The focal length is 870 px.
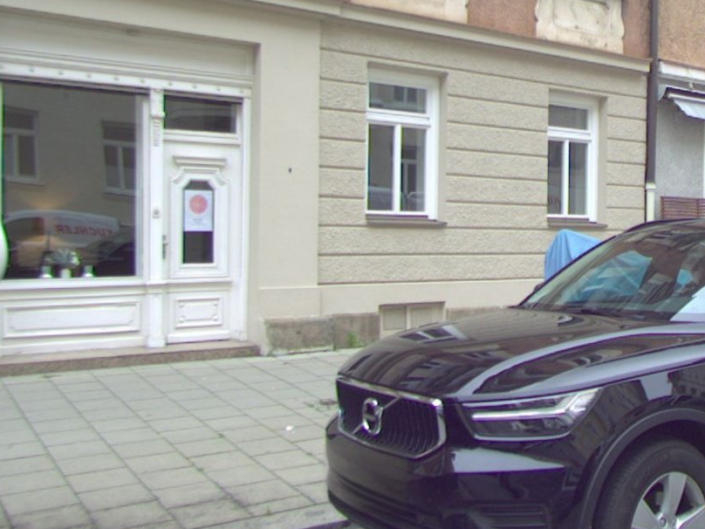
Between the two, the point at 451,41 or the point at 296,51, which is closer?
the point at 296,51

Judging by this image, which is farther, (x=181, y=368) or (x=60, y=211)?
(x=60, y=211)

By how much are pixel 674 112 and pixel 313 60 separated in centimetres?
595

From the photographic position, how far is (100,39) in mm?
9164

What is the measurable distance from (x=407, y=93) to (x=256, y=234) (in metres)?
4.38

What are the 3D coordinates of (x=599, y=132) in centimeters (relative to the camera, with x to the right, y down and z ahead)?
(356, -184, 1209)

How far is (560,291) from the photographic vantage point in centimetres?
496

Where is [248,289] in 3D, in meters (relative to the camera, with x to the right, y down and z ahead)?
(-1.09, 0.25, 9.92)

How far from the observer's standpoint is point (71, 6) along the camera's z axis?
876 cm

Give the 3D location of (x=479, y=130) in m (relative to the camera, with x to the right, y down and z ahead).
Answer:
(1.61, -1.64, 10.91)

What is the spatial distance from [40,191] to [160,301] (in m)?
5.44

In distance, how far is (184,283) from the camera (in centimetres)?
970

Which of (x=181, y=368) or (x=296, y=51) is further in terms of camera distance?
(x=296, y=51)

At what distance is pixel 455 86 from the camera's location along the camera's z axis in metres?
10.7

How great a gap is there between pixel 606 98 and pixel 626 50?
78 cm

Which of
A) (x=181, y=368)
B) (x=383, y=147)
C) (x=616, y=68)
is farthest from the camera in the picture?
(x=383, y=147)

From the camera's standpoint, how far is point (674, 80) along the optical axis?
41.1 ft

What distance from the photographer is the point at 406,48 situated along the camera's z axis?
10401 millimetres

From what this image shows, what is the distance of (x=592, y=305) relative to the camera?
13.2 feet

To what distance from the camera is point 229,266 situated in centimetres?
995

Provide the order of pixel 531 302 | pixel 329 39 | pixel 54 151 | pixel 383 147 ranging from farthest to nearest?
pixel 383 147
pixel 54 151
pixel 329 39
pixel 531 302

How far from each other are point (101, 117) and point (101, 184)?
1.00m

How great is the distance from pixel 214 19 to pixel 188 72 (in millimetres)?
598
